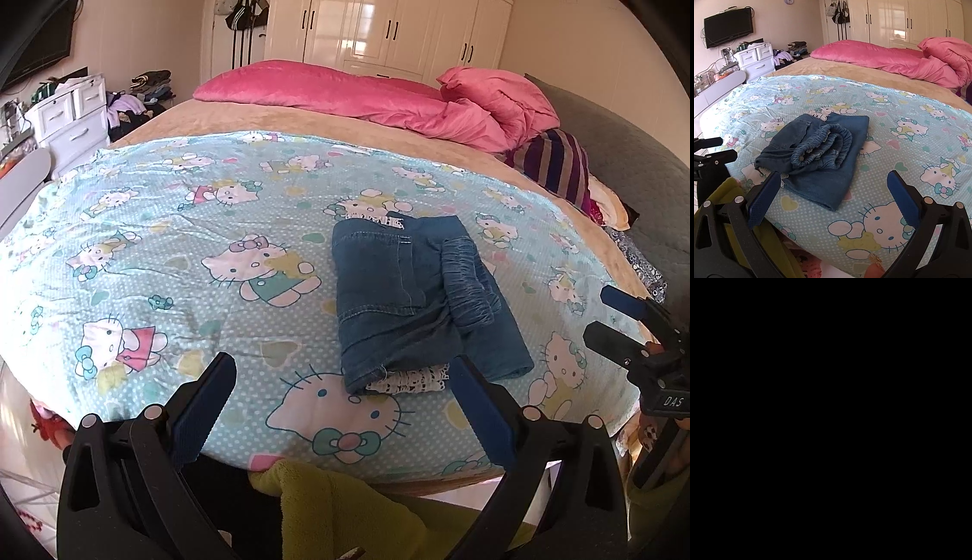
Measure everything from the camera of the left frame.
Input: Measure how much further back the striped cushion seen at (x=556, y=169) is relative to the blue denim pants seen at (x=410, y=297). Use cm.
Output: 49.1
Input: Which is the more distant of the Hello Kitty sheet seen at (x=181, y=242) and the pink duvet seen at (x=388, y=103)?
Output: pink duvet
Input: What depth does the camera see the surface at (x=375, y=252) at in cm?
Output: 24.8
Input: What's the camera depth reading for the surface at (x=317, y=446) in cm?
Output: 16.9
